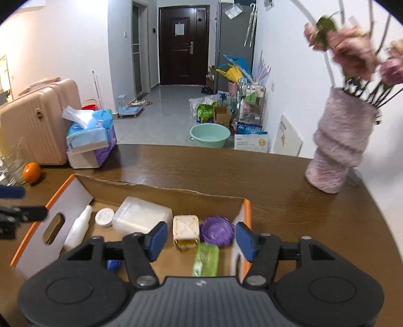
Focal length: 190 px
which of the box at column 75, row 191 and the spot at column 242, row 45 does the camera see from farther away
Use a full sentence.
Answer: Of the box at column 75, row 191 and the spot at column 242, row 45, the more remote from the camera is the spot at column 242, row 45.
Which lies at the greater depth: the spot at column 332, row 212 or the spot at column 292, row 63? Use a full sentence.
Answer: Between the spot at column 332, row 212 and the spot at column 292, row 63, the more distant from the lens is the spot at column 292, row 63.
Assess if the spot at column 163, row 126 is at a larger distance from the camera than the spot at column 199, row 218. Yes or no?
Answer: yes
Give me the depth of the spot at column 347, row 208. Use a full sentence.
Answer: The scene depth at the spot at column 347, row 208 is 342 millimeters.
